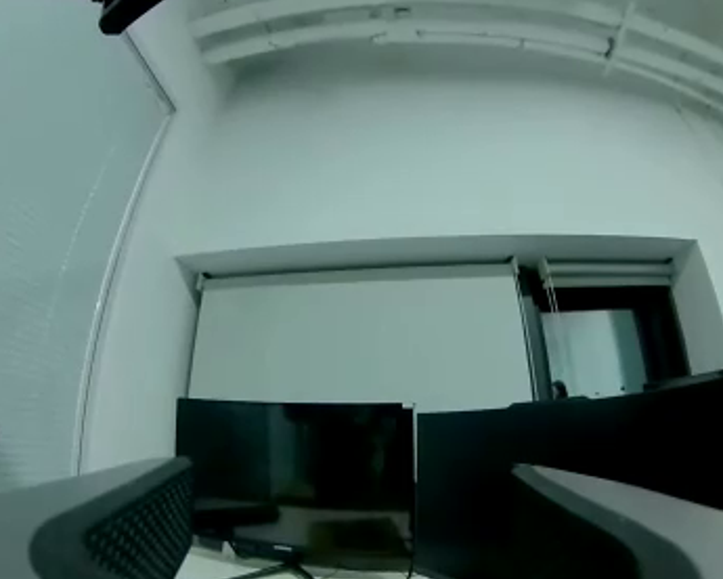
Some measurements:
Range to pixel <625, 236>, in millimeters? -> 967
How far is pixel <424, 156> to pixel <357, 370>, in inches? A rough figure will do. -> 33
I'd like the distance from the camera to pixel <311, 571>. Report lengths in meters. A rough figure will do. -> 0.62
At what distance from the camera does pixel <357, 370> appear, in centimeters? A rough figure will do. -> 102
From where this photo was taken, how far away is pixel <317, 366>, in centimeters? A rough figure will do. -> 104
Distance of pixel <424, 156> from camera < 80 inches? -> yes
